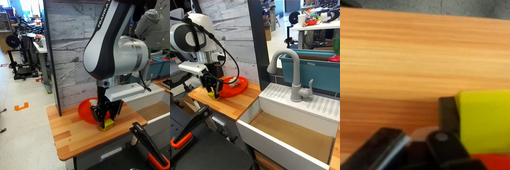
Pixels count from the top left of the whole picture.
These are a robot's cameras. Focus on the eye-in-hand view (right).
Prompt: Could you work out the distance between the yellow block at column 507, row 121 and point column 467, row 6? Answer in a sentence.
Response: It's about 24.3 inches.

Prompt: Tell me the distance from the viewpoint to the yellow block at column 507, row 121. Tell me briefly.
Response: Depth: 5.8 inches.

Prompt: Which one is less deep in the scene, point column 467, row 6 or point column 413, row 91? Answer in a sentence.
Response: Point column 413, row 91 is closer to the camera.

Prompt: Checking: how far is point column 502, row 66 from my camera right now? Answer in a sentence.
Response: That's 7.5 inches.

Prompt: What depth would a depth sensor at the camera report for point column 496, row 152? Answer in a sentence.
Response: I'd estimate 5.9 inches.

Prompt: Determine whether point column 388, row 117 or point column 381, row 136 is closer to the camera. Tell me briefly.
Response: Going with point column 381, row 136.

